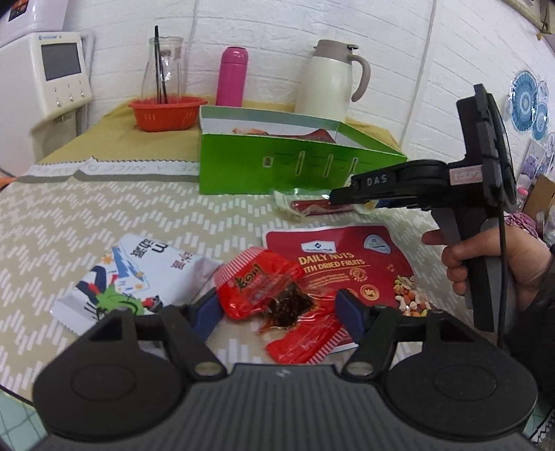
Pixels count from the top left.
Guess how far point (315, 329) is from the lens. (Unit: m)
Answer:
0.143m
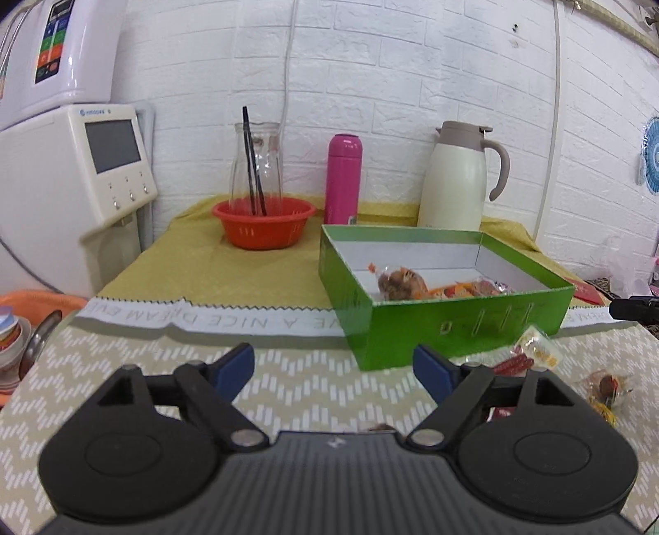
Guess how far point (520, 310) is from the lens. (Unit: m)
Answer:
0.278m
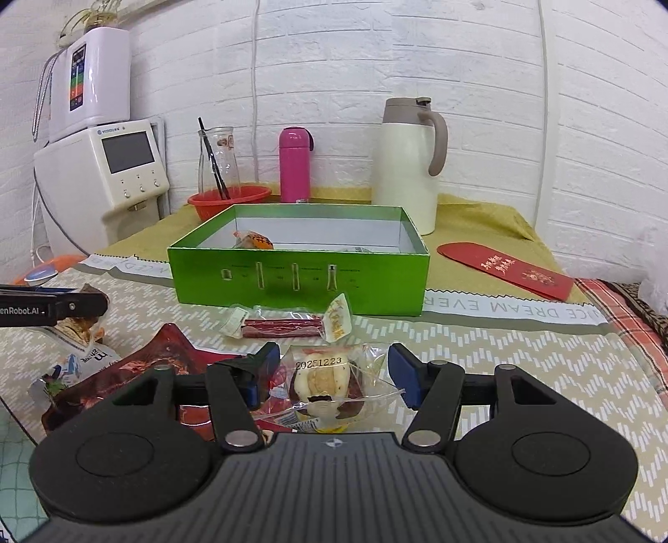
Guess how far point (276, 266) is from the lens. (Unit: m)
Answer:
0.305m
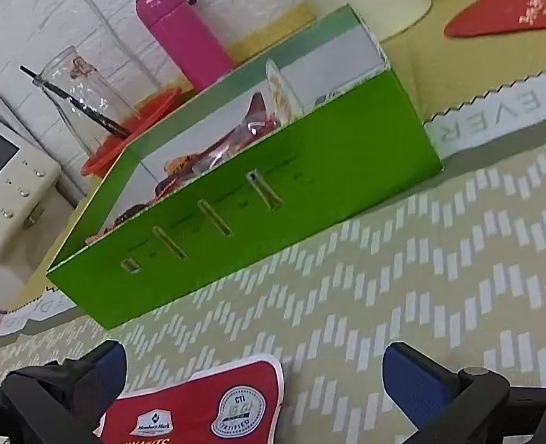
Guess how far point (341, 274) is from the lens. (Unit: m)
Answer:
0.241m
